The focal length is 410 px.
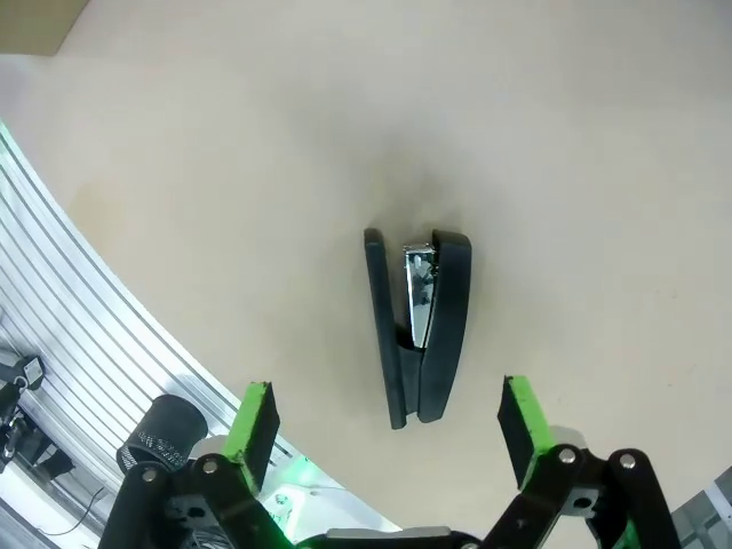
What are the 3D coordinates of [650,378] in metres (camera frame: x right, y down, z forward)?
(0.216, 0.074, 0.258)

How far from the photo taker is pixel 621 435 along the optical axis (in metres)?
0.278

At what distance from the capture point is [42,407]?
0.484m

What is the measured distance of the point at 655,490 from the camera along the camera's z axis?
0.073 metres

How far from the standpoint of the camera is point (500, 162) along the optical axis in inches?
8.37

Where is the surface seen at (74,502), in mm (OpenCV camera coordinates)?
(-486, 368, 490)

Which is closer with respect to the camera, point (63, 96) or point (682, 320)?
point (63, 96)

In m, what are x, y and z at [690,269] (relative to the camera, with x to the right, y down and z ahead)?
(0.226, -0.008, 0.226)

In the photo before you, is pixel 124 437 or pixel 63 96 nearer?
pixel 63 96

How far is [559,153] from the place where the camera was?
0.683ft

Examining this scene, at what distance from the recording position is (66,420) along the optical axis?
1.604 ft

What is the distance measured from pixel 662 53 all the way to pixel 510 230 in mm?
157

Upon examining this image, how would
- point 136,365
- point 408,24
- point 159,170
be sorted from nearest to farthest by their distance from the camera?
point 408,24, point 159,170, point 136,365

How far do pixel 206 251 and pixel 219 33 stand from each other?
13.0 centimetres

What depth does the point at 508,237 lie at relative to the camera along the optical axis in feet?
0.745

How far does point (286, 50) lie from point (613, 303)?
0.252 metres

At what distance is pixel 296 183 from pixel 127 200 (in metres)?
0.114

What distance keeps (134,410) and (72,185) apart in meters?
0.356

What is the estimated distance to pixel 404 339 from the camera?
0.232 m

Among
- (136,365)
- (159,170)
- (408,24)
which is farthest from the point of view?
(136,365)

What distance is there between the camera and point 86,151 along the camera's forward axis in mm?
219

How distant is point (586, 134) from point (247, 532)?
0.241 metres
